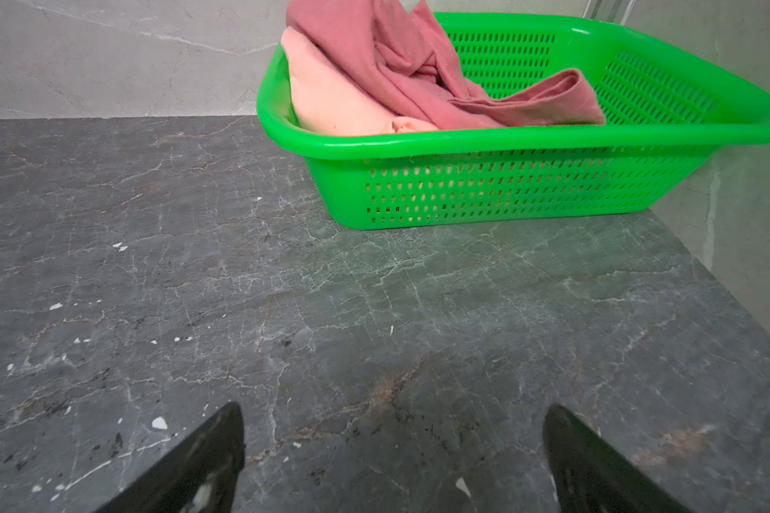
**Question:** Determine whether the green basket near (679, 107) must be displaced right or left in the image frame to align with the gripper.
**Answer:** Left

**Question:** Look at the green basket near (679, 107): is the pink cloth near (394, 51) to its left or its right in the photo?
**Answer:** Left

